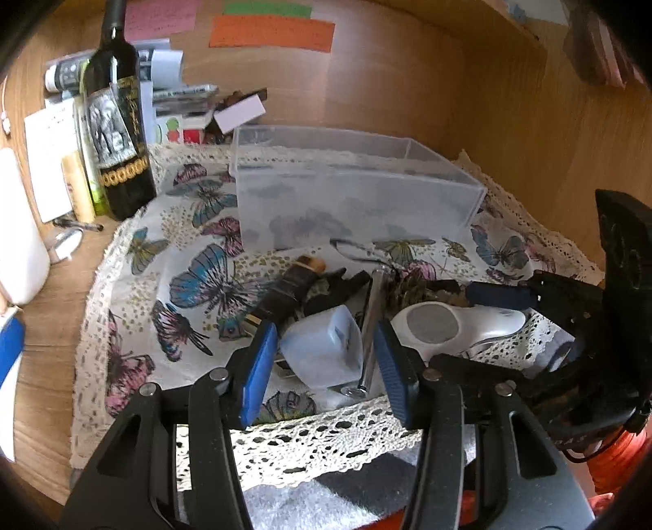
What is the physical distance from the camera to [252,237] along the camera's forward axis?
193mm

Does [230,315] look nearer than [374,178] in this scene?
Yes

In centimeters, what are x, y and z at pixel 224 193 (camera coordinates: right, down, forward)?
(-11.7, -8.1, 26.3)

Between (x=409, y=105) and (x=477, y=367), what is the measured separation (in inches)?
20.22

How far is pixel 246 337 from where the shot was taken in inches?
5.67

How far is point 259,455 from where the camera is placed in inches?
3.56

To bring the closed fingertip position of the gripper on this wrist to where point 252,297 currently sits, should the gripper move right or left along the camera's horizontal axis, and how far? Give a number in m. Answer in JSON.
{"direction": "left", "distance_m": 0.052}

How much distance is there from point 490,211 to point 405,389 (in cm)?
41.4

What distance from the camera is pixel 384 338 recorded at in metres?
0.10

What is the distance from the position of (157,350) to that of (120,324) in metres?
0.04

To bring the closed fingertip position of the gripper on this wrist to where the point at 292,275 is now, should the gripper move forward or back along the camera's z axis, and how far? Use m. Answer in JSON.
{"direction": "forward", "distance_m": 0.050}

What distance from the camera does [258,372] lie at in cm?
8.1

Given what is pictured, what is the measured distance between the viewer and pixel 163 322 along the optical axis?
13.2 centimetres

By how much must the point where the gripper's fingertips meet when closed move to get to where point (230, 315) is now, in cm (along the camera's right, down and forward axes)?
(-6.3, -0.1, 2.4)

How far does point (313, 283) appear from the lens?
0.594 ft

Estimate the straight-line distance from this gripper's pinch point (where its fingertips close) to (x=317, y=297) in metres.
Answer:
0.04

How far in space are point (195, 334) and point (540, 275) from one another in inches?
10.22

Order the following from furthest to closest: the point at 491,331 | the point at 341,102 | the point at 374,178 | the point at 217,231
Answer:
the point at 341,102 > the point at 217,231 > the point at 374,178 > the point at 491,331

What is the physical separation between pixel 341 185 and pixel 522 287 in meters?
0.16

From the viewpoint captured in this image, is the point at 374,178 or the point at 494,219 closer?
the point at 374,178

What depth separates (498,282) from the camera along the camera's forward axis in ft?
0.73

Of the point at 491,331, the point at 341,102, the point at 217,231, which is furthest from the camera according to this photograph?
the point at 341,102

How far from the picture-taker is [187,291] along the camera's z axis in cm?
15.9

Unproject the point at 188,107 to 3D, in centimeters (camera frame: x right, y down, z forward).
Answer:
(-17.1, -19.6, 23.2)

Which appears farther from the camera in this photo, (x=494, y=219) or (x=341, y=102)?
(x=341, y=102)

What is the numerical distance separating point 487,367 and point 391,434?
0.06 metres

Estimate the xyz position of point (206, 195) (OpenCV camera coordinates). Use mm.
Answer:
(-134, -78, 252)
